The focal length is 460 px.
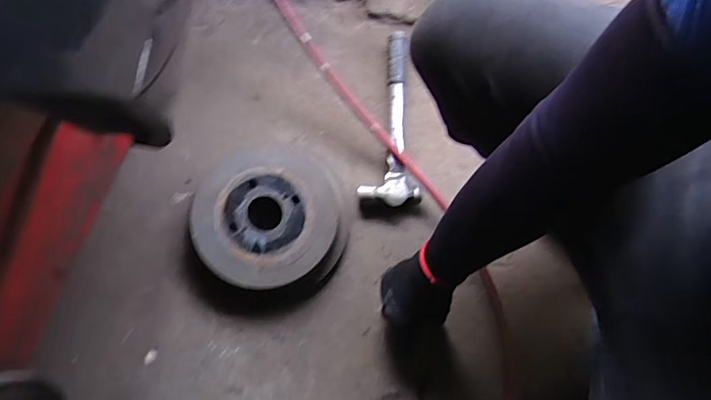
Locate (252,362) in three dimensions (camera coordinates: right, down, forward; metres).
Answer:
(-0.153, 0.241, 0.682)

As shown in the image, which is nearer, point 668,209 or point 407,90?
point 668,209

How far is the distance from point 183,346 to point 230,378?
0.282 ft

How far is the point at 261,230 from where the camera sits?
0.675m

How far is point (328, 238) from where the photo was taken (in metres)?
0.662

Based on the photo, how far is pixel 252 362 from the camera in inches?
26.85

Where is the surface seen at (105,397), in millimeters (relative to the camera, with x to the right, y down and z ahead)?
(-359, 283, 660)

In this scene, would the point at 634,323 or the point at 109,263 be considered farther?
the point at 109,263

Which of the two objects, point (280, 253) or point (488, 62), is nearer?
point (488, 62)

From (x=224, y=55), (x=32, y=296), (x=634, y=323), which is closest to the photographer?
(x=634, y=323)

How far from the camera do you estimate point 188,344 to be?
26.98 inches

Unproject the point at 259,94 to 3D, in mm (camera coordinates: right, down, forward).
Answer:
(-163, -179, 778)

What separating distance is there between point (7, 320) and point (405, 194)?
0.584 metres

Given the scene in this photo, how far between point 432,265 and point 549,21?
0.280 metres

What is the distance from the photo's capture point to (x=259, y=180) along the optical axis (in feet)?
2.266

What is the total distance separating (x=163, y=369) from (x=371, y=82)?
1.814 ft

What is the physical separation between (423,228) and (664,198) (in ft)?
1.192

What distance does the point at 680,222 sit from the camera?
0.400 metres

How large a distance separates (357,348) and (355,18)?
1.821 ft

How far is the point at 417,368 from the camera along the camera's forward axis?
0.684 metres

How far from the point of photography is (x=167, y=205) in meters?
0.737

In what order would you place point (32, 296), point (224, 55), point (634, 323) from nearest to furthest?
1. point (634, 323)
2. point (32, 296)
3. point (224, 55)

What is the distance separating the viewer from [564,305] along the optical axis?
70.0 cm
